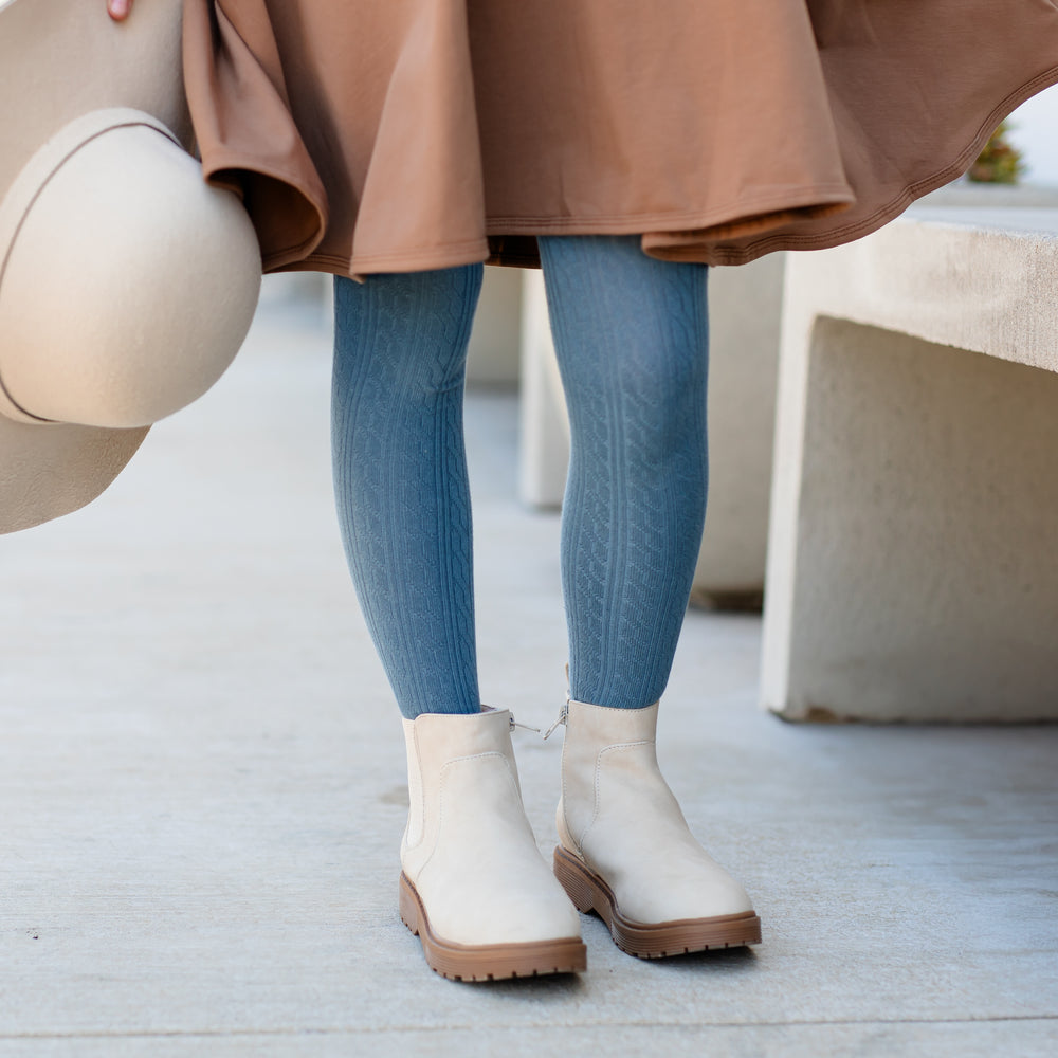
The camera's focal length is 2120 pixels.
Looking at this photo, what's the depth of the blue cable knit tights?
(A) 647 cm (B) 299 cm (C) 138 cm

C

How far off is the cream ankle boot at column 478, row 857 from whoever took this picture?
(A) 192 cm (B) 137 cm (C) 269 cm

B

What is the true 3D distance from the blue cable knit tights at column 607, row 473 to the brown rubber sole at column 652, row 932?
(A) 59 cm (B) 30 cm (C) 115 cm

B

How far back from the lens is the spot at column 805, row 507?
(A) 416 cm (B) 44 cm (C) 196 cm (D) 93 cm

C

